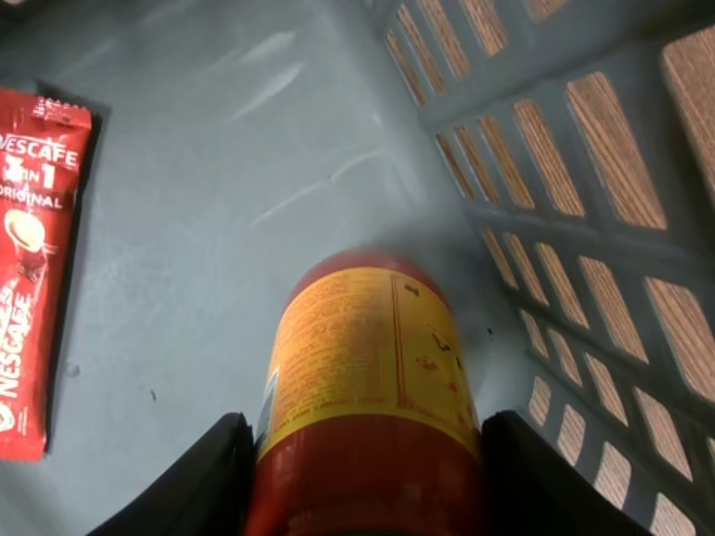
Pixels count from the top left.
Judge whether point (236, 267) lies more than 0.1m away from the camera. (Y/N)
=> Y.
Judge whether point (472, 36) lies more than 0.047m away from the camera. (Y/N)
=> Y.
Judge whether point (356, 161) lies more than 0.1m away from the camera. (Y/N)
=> Y.
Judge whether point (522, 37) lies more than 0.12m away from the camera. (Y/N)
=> N.
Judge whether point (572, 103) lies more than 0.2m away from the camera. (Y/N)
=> N.
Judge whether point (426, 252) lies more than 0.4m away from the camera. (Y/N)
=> N.
